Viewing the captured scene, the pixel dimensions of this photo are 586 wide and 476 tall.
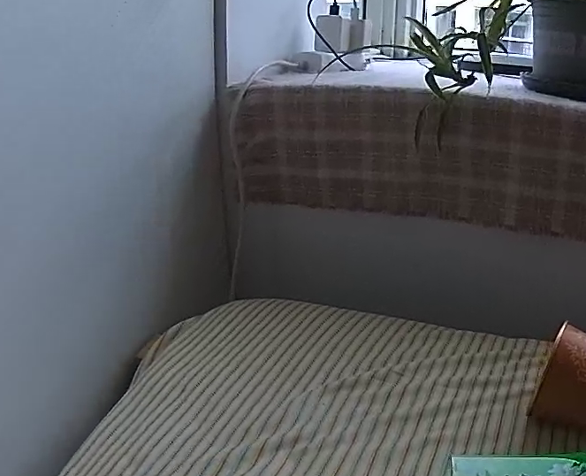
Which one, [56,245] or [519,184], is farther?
[519,184]

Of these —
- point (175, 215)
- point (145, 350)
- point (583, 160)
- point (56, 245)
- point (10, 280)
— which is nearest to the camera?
point (10, 280)

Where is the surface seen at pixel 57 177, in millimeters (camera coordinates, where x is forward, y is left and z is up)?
(401, 186, 54)

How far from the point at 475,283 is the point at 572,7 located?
323 mm

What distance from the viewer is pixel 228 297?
65.7 centimetres

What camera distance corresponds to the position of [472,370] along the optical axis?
39.2 centimetres

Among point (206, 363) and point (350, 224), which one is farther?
point (350, 224)

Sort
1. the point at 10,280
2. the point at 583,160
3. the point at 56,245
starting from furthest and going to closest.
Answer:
the point at 583,160, the point at 56,245, the point at 10,280

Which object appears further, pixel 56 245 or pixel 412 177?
pixel 412 177

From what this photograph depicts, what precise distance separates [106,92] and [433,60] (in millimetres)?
283

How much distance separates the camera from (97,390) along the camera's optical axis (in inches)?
17.94

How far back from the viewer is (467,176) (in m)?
0.508

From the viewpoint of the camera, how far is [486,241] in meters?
0.520

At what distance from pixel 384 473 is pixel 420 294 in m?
0.290

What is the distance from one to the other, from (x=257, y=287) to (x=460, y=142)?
28.9 centimetres

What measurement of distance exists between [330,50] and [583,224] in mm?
392

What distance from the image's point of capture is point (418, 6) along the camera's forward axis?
1.132m

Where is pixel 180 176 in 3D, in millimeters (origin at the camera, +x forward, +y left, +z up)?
(552, 116, 65)

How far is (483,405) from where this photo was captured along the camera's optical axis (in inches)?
13.79

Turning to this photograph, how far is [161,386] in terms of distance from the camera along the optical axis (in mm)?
407

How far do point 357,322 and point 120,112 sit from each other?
0.922ft

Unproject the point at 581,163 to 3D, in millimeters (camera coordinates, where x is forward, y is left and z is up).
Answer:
(457, -262, 80)

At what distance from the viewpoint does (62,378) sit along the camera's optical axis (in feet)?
1.367
